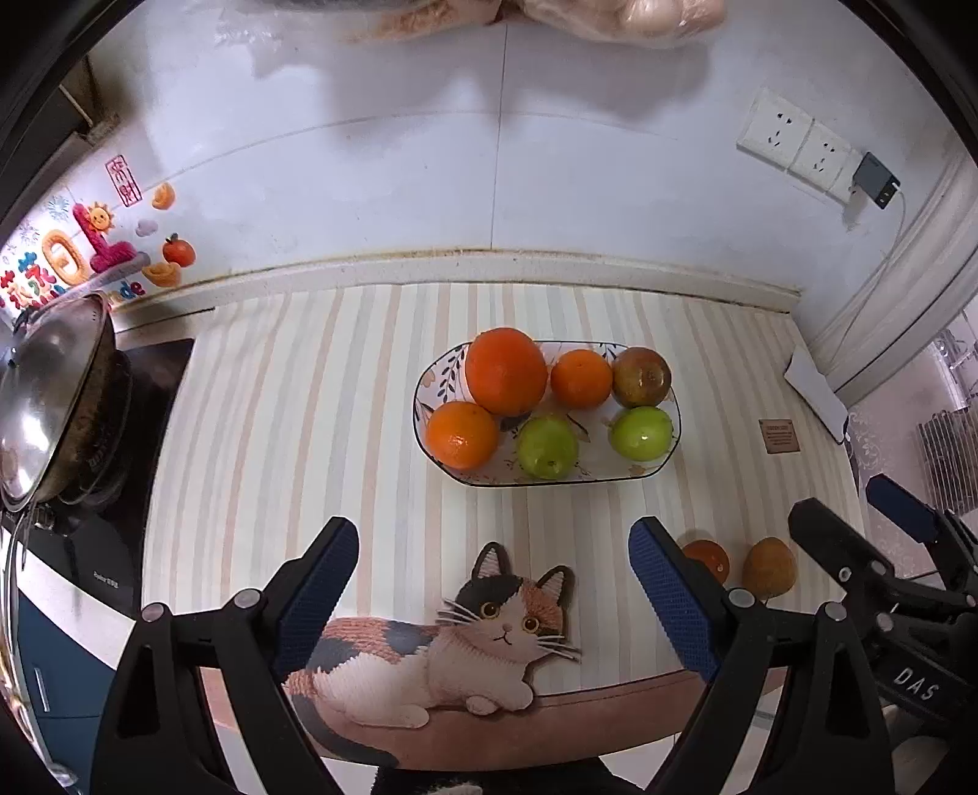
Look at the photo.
(1) From which side of the photo should a sideways-moving cover start so that the brown card at (x=779, y=434) stays visible longer than the green apple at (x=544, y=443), right or left?
A) left
B) right
Solution: A)
(2) Pick the item nearer the photo's right edge: the brown card at (x=779, y=434) or the green apple?
A) the green apple
B) the brown card
Solution: B)
